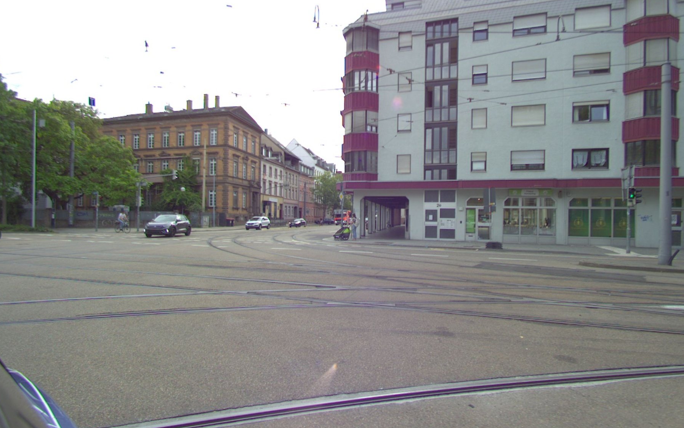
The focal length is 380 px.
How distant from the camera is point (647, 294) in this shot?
24.8 ft

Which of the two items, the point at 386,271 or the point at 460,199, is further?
the point at 460,199

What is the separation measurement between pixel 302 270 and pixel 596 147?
21.0 metres

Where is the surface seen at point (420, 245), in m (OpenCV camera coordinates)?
(4.30, 1.66, 20.89)

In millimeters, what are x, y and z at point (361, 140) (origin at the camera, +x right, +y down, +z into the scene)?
(1371, -4907, 26229)

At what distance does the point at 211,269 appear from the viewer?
9980 mm

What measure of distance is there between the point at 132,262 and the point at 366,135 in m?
18.2

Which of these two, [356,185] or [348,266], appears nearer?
[348,266]

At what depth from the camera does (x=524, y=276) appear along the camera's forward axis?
9.62 m

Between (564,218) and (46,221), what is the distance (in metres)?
39.3

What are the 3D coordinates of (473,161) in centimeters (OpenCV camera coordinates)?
(866, -330, 2483)

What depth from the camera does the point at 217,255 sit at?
44.7ft

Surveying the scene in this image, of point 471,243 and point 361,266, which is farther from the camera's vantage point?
point 471,243

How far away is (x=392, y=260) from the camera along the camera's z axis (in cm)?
1290

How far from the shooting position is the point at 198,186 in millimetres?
54003

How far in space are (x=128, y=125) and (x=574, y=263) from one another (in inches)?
2444

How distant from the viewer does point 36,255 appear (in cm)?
1241

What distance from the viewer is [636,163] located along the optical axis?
21435 millimetres

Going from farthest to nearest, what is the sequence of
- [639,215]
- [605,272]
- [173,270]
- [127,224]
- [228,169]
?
[228,169]
[127,224]
[639,215]
[605,272]
[173,270]

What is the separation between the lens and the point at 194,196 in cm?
5052

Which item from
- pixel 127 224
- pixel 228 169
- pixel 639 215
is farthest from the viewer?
pixel 228 169

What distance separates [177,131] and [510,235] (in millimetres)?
48431

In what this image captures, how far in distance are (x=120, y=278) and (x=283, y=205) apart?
219ft
